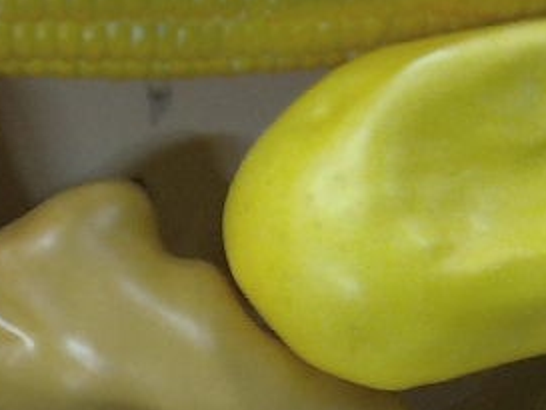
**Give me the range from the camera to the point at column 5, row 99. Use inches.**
6.8 in

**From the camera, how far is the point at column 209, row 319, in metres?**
0.153 m

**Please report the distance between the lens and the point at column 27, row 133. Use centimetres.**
17.4 cm

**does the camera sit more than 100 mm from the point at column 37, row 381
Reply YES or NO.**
YES

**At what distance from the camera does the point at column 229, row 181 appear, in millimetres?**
179 mm

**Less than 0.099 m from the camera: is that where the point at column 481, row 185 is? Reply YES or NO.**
NO

